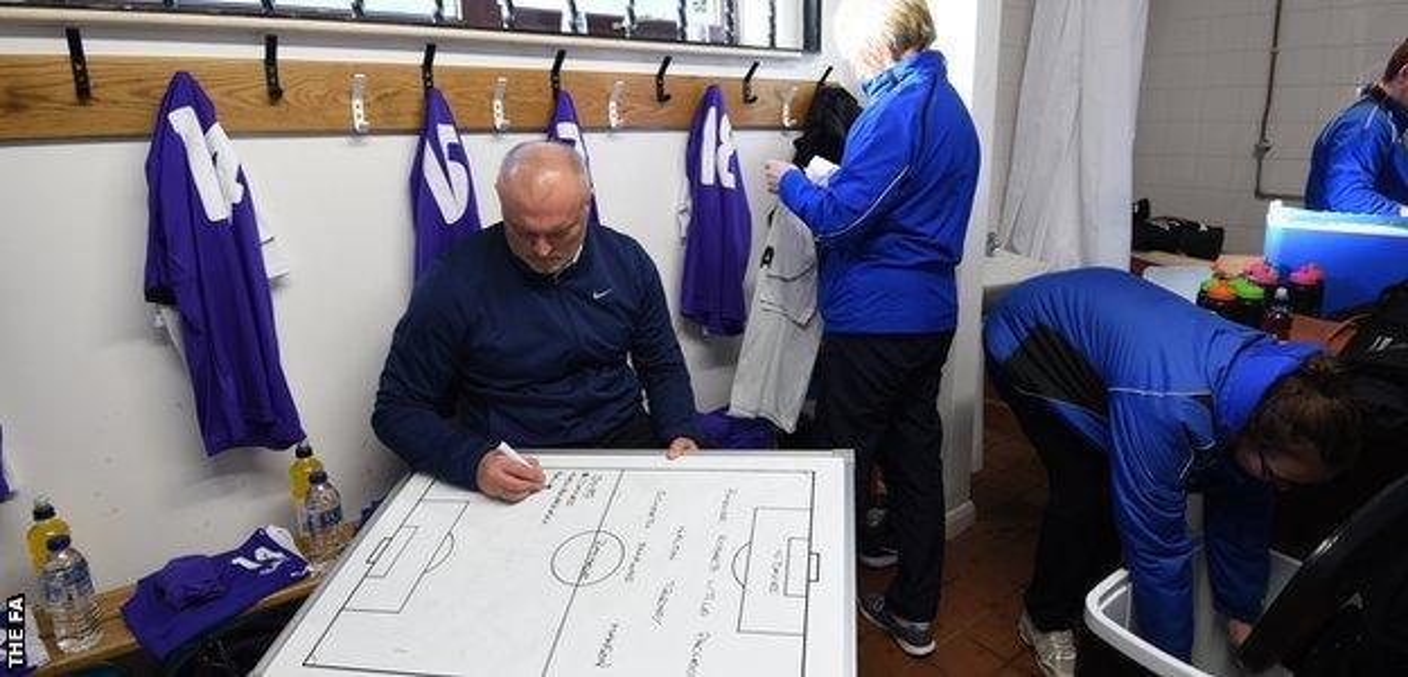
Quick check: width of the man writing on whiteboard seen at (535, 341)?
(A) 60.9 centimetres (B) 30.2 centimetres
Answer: (A)
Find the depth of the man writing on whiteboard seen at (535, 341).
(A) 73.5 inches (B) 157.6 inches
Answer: (A)
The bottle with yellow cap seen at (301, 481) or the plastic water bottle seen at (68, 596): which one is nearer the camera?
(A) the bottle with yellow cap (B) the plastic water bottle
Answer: (B)
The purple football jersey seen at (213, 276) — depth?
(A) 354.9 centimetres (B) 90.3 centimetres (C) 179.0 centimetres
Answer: (C)
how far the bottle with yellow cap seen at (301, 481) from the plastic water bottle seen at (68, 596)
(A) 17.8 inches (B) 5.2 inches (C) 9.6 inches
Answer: (A)
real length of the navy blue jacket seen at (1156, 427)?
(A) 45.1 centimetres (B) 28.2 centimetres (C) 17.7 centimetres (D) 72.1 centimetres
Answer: (D)
